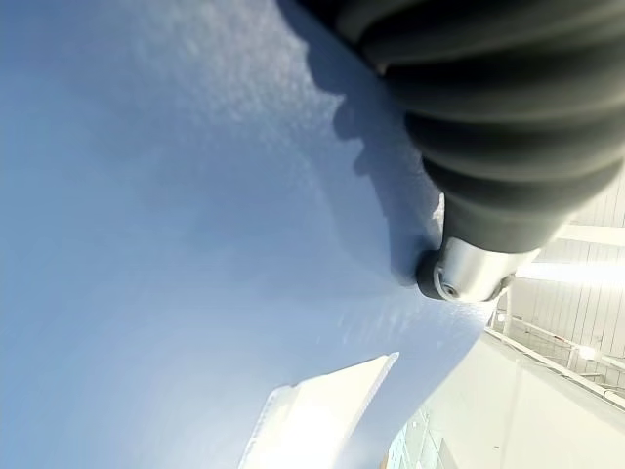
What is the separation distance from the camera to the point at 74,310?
64mm

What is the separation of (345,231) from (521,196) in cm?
4.1

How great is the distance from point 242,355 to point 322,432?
73mm

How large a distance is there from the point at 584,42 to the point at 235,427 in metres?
0.14

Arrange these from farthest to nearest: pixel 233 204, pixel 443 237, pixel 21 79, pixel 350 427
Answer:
pixel 350 427 → pixel 443 237 → pixel 233 204 → pixel 21 79

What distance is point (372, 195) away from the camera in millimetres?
84

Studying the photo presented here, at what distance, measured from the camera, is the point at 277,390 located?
0.355ft

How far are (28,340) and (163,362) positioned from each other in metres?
0.03

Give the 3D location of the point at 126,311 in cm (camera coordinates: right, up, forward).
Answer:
(-4.3, -1.3, 6.9)

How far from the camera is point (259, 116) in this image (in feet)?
0.21

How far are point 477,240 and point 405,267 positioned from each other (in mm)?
30

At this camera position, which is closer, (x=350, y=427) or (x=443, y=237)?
(x=443, y=237)

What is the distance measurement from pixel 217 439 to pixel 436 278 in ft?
0.31

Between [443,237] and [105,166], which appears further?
[443,237]

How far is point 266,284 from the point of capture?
0.08 m

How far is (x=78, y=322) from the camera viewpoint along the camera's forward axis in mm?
65

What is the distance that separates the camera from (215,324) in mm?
81

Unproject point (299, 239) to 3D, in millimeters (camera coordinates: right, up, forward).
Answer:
(-5, 3, 79)

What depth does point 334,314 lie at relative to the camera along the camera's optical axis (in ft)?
0.33

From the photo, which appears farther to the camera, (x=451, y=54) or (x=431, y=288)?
(x=431, y=288)

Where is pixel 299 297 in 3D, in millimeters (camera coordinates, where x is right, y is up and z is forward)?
(-6, -14, 90)

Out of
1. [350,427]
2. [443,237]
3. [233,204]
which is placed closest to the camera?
[233,204]

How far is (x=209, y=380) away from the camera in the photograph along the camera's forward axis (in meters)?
0.09
